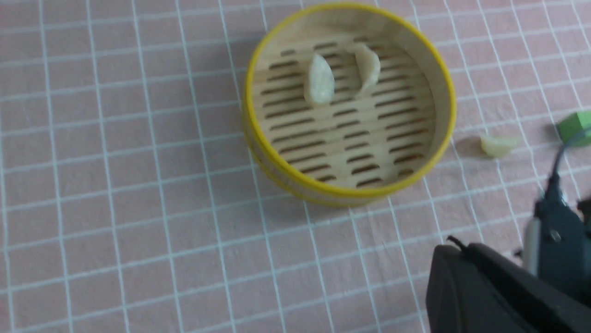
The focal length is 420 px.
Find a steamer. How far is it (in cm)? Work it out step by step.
Pixel: (449, 106)
Edges: (242, 104), (455, 104)
Size in the image = 455 - 242 = 213 px
Physical size ≈ 22.2 cm
Depth = focal length * physical size / size in the image = 420 * 22.2 / 213 = 43.8 cm
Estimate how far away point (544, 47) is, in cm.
59.1
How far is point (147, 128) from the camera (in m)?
0.447
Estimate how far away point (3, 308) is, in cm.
37.8
